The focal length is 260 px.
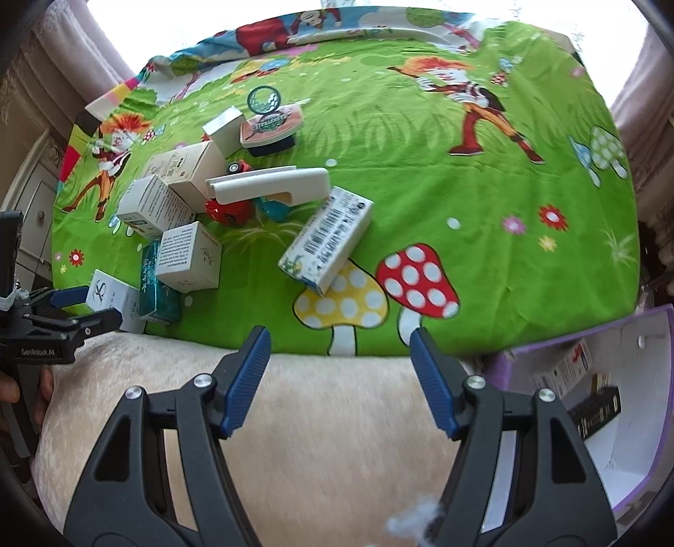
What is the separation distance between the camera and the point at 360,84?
28.5 cm

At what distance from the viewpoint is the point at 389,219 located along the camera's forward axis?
19.9 cm

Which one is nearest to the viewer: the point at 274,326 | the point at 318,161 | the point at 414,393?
the point at 414,393

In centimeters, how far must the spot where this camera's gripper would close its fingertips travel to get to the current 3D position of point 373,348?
4.5

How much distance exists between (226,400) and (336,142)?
238mm

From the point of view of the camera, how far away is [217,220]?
0.204 m

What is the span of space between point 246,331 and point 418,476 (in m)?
0.151

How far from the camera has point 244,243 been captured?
20.9cm

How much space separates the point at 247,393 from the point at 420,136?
255 mm

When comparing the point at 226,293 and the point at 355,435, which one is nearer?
the point at 355,435

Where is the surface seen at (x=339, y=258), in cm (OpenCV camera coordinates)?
(-0.1, -0.3, 17.1)

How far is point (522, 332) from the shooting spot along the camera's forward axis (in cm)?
14.8

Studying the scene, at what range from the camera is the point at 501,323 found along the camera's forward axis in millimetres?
154

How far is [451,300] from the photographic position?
168 millimetres

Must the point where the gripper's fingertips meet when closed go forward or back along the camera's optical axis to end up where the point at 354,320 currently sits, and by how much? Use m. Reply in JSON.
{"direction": "forward", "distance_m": 0.044}

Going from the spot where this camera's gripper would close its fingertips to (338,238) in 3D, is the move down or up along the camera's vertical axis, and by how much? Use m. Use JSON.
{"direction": "up", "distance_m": 0.052}

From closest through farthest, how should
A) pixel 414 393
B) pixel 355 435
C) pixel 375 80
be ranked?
pixel 355 435 → pixel 414 393 → pixel 375 80

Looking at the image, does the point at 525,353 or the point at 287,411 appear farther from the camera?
the point at 525,353

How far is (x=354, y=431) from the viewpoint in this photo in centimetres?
10.3

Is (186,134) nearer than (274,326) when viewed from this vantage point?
No

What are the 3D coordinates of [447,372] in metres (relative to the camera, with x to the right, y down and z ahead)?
(0.038, 0.040, 0.082)

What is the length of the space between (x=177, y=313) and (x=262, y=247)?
0.096 metres

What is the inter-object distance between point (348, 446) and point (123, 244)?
0.324 m

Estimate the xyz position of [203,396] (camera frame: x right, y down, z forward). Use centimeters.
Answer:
(-4.3, 4.2, 6.5)

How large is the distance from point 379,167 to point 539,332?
0.632 ft

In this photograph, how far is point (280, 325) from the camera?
17.9cm

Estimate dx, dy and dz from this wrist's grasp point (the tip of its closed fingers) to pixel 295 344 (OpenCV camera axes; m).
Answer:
(-0.033, 0.021, 0.043)
